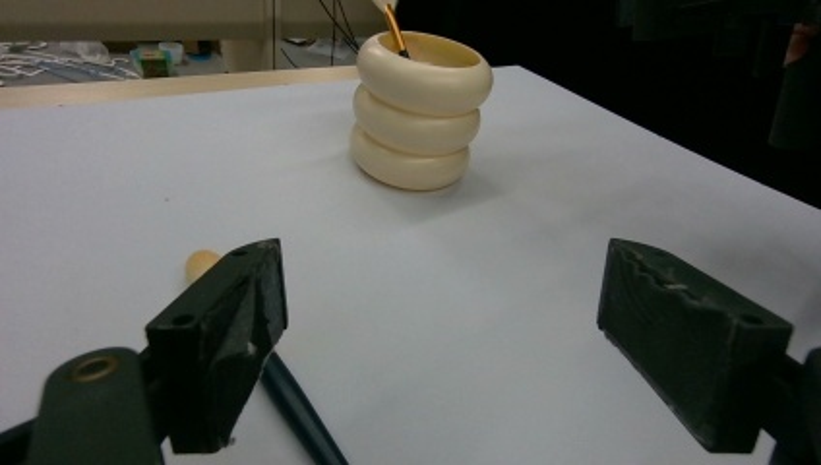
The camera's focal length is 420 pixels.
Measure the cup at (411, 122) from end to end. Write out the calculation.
True size: about 13.1 cm
Edge pixels: (395, 186), (433, 36)
Size in pixels = sqrt((433 - 395)^2 + (186 - 36)^2) = 155 px
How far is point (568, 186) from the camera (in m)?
0.397
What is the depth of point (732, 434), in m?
0.068
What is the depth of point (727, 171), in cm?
48.1
